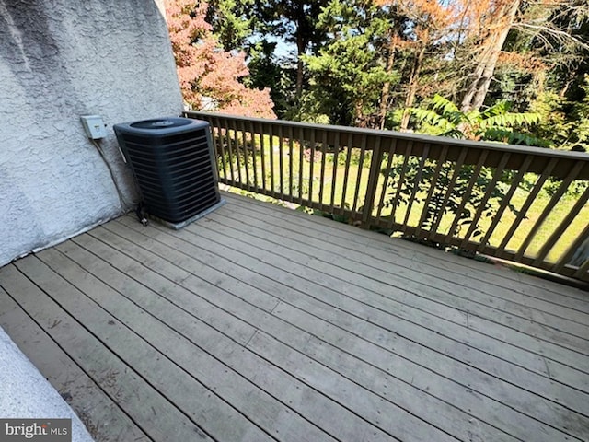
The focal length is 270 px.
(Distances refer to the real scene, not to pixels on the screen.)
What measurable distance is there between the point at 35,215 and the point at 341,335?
7.91 ft

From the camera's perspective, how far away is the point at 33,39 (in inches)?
69.8

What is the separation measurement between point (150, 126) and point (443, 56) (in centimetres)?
942

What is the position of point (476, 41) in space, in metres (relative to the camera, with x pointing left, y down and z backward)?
(-4.80, -4.72, -7.07)

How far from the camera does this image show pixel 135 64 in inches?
91.6

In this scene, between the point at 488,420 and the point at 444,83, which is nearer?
the point at 488,420

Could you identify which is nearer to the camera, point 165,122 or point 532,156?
point 532,156

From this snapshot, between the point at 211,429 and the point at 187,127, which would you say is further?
the point at 187,127

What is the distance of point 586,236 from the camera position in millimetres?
1748

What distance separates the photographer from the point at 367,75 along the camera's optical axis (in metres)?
9.08

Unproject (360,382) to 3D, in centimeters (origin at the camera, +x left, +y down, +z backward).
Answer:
(-32, 79, -131)

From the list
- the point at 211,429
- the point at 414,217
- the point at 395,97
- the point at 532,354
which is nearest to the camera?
the point at 211,429

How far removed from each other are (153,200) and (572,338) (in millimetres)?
3136

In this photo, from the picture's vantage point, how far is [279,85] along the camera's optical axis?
12836mm

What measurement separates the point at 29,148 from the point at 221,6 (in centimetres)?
1127

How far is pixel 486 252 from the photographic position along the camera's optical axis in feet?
6.91

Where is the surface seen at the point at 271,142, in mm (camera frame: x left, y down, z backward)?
(223, -779, -2654)

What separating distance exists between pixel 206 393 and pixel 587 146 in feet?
31.6

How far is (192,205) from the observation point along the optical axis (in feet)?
8.29

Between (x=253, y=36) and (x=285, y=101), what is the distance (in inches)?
122

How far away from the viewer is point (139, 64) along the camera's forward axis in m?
2.35

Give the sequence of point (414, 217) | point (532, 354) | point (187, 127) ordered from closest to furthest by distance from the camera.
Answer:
point (532, 354) < point (187, 127) < point (414, 217)

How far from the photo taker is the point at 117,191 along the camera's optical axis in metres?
2.54
